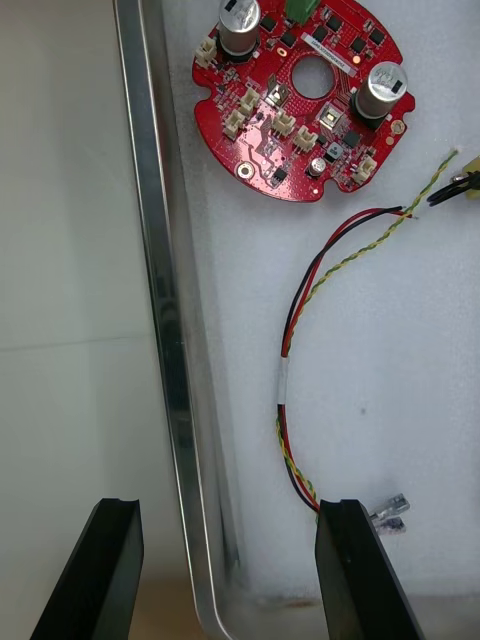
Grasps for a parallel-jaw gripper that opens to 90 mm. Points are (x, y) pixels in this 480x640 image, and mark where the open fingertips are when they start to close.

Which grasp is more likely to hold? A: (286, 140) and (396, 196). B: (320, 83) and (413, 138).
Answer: B

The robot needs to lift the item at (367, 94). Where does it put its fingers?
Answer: [[337, 70], [408, 128]]

